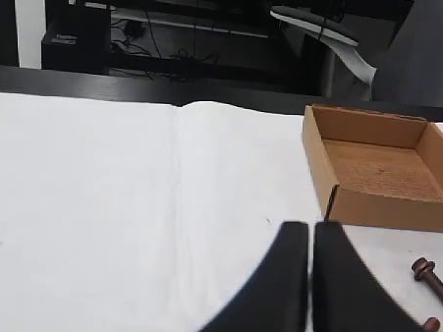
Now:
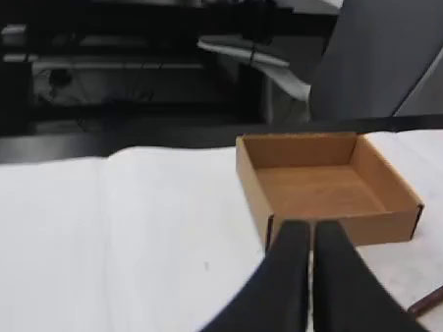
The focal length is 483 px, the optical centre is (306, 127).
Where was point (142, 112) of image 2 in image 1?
[205, 74]
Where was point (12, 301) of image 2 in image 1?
[85, 225]
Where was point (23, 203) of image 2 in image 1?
[101, 137]
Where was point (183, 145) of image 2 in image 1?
[251, 106]
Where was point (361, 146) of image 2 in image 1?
[431, 134]
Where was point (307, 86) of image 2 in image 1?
[373, 68]
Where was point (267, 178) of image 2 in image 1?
[332, 149]
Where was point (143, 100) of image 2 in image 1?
[207, 63]
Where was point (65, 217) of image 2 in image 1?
[138, 156]
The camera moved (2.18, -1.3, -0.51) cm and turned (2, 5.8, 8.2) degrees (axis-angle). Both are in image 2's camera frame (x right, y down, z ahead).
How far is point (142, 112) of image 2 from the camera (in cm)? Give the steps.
Match in image 1: (205, 74)
Lens distortion: small
With the camera's turn undone = (205, 74) rotated by (-2, -5.8, -8.2) degrees = (148, 109)
Parallax in x = 148 - 142 = 6 px, too small to triangulate
Depth ~ 209.6 cm
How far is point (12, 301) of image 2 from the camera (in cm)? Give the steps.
Match in image 1: (85, 225)
Lens distortion: small
With the camera's turn undone = (85, 225) rotated by (-2, -5.8, -8.2) degrees = (39, 284)
Parallax in x = 39 - 12 = 27 px
Pixels from centre = 39 - 306 = -267 px
Depth = (focal length * move right - pixels from centre * move ahead) / parallax = (483 * 2.18 - (-267) * (-0.51)) / 27 = (1052.94 - 136.17) / 27 = 916.77 / 27 = 34.0 cm
